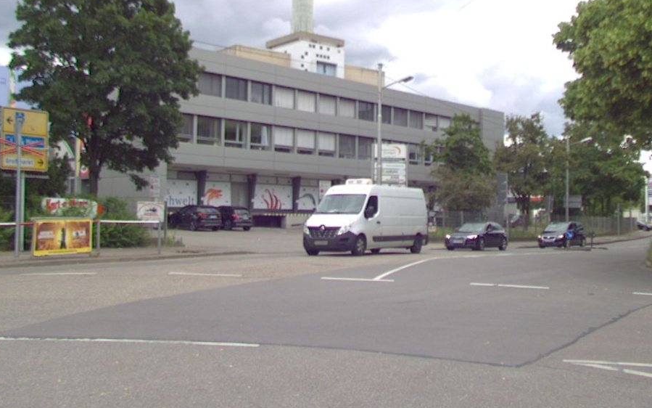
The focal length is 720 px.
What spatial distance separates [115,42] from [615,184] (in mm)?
65758

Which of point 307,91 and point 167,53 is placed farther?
point 307,91

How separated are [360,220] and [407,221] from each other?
3093 millimetres

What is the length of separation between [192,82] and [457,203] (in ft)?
79.1

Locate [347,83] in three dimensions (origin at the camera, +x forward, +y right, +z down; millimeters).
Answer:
(62648, 1861, -10170)

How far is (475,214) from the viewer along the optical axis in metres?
48.5

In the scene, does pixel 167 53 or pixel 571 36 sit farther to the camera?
pixel 571 36

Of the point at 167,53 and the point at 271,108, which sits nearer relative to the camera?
the point at 167,53

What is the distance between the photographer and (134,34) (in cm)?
2420

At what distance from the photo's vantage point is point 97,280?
1367 centimetres

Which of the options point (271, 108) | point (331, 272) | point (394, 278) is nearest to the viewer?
point (394, 278)

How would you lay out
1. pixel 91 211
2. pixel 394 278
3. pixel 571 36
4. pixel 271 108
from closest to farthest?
pixel 394 278 < pixel 91 211 < pixel 571 36 < pixel 271 108

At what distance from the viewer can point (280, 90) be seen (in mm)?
57228

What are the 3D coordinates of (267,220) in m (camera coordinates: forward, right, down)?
(59.48, -4.77, 1.24)

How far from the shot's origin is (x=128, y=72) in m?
23.5

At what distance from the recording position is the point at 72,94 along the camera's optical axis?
80.4 feet

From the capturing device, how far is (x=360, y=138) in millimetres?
63794

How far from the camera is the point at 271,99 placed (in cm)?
5651

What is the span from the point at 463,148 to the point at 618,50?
1363 inches

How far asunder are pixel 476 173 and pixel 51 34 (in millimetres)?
32973

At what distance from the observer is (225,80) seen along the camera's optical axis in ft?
175

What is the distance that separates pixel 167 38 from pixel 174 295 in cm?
1645

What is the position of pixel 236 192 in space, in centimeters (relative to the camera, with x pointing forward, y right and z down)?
(5753, -712, -90)
